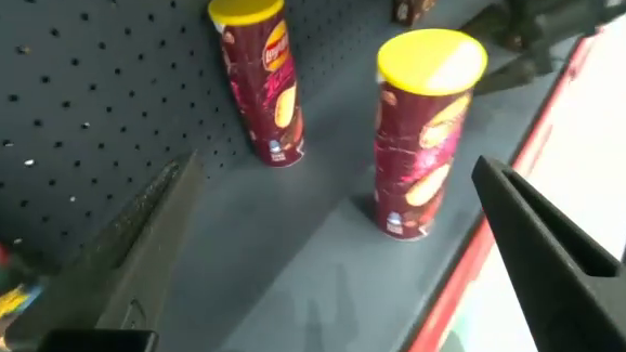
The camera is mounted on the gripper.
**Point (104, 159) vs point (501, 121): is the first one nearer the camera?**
Yes

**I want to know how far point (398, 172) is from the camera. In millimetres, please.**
292 millimetres

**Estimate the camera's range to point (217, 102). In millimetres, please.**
404 millimetres

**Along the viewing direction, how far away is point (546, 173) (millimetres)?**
489 millimetres

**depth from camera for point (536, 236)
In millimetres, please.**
92 millimetres

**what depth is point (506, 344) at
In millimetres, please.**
321 millimetres

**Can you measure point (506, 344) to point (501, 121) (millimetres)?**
301 millimetres

